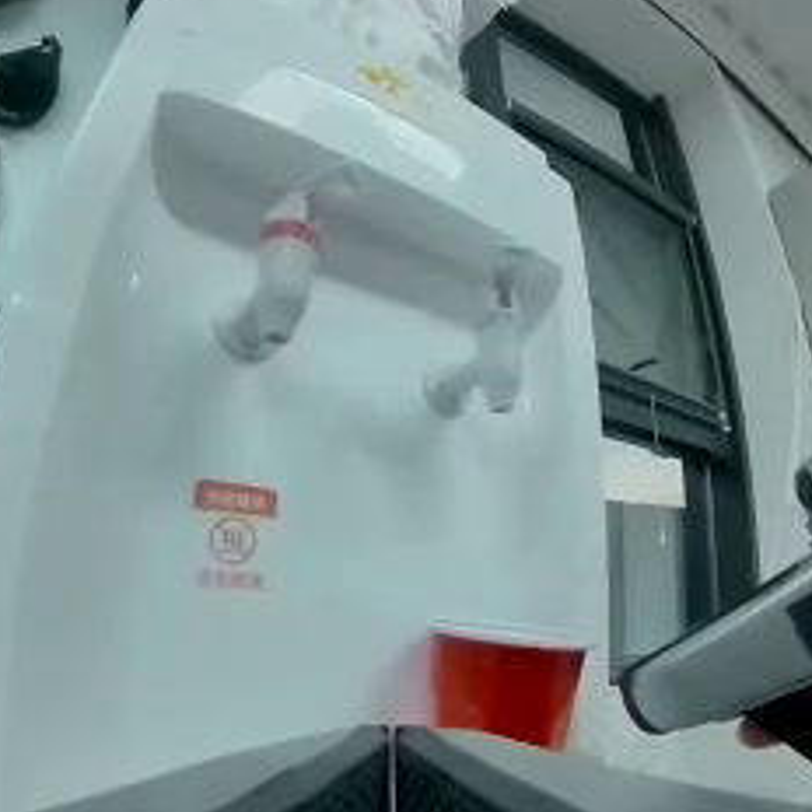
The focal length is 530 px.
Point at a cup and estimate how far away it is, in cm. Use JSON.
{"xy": [505, 684], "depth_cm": 21.6}
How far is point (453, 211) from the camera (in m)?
0.260
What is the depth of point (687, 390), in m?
1.422
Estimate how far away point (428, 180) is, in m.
0.253
